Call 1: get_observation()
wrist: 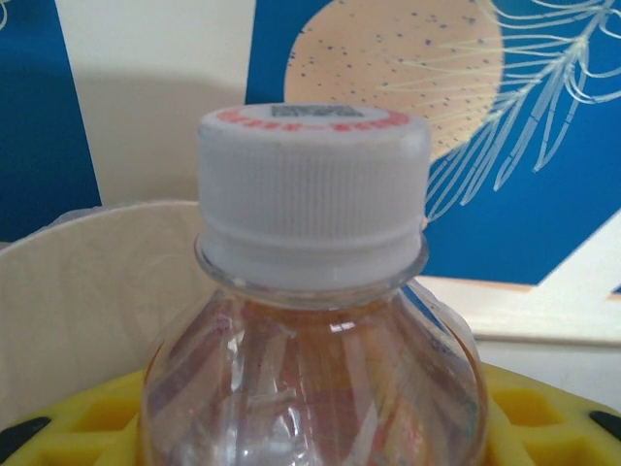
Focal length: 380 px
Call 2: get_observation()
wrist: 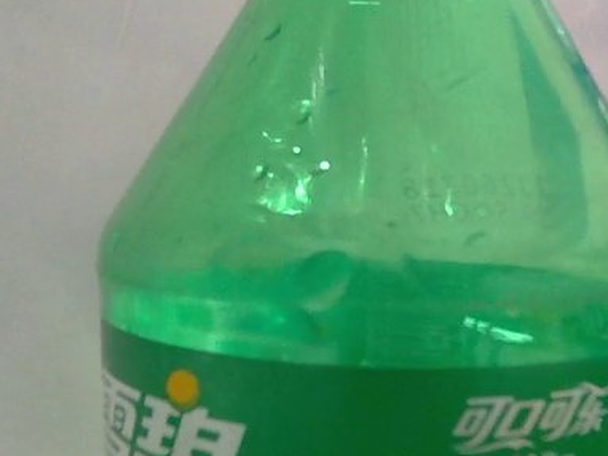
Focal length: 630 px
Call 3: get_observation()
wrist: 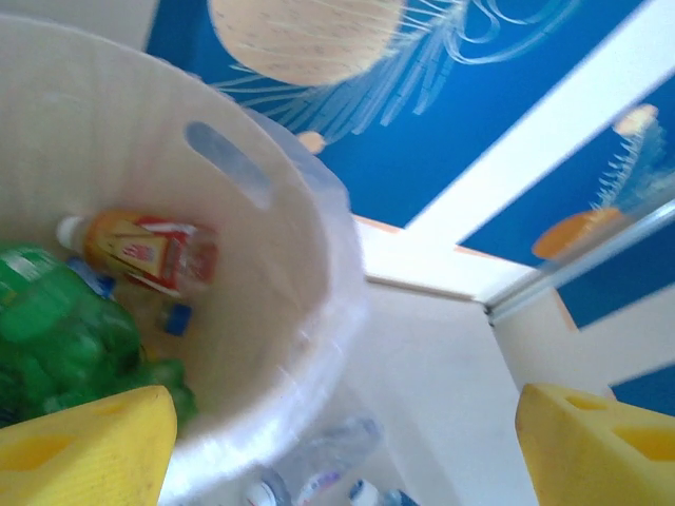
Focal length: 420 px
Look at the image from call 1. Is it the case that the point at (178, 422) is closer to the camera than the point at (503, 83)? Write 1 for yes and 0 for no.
1
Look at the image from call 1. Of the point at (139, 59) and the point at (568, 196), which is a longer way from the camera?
My answer is the point at (568, 196).
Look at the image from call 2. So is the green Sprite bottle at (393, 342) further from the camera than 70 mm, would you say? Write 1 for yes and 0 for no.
0
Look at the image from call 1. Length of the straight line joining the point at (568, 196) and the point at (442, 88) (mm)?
The distance is about 205 mm.
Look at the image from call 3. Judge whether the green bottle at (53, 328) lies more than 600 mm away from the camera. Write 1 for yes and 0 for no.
0
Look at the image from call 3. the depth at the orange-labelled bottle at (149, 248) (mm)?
That's 319 mm.
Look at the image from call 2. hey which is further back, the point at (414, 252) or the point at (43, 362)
I think the point at (43, 362).
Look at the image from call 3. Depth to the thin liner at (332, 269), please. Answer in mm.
That's 255 mm.
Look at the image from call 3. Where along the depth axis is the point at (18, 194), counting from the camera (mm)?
Around 322 mm.
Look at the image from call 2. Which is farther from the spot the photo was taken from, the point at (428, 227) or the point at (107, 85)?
My answer is the point at (107, 85).
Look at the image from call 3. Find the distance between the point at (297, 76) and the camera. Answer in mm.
412 mm or so.
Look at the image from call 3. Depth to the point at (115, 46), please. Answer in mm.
Maybe 269 mm.
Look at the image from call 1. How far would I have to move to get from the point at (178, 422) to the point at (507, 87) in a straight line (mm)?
My estimate is 334 mm.
